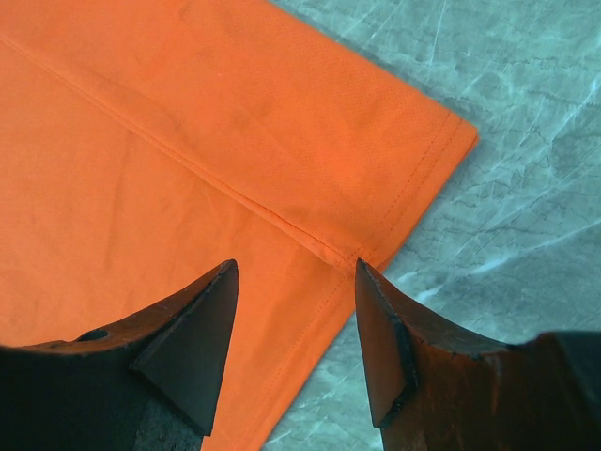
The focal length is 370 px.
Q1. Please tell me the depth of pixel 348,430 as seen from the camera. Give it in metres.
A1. 0.244 m

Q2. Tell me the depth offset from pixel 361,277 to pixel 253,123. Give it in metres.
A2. 0.078 m

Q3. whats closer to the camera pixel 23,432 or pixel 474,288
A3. pixel 23,432

